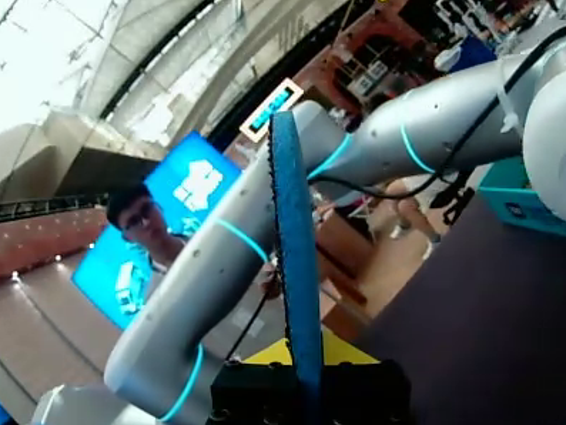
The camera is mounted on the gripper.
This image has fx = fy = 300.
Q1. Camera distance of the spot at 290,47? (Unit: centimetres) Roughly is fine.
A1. 650 cm.

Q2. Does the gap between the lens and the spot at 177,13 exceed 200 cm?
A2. Yes.

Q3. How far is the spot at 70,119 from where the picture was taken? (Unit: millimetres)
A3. 4041 mm.

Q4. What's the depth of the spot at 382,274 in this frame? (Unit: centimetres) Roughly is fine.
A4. 269 cm.

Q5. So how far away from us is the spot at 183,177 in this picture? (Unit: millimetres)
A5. 1468 mm.

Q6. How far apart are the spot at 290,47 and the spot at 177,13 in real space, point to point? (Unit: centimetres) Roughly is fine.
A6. 298 cm.

